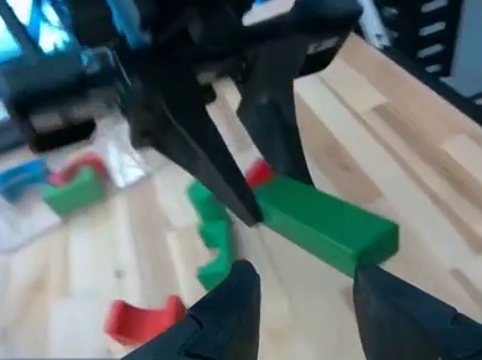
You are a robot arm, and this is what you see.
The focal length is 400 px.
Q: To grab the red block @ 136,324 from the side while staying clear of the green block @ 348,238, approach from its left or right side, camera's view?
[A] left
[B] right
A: A
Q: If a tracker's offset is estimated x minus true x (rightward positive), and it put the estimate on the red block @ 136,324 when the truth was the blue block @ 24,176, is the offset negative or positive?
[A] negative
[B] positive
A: B
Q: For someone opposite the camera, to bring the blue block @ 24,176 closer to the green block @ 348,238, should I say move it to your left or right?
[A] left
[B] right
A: A
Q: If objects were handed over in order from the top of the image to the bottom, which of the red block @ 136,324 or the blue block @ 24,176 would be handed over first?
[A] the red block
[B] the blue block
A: B
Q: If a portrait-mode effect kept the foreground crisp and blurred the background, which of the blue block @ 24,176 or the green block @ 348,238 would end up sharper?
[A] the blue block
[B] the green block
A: B
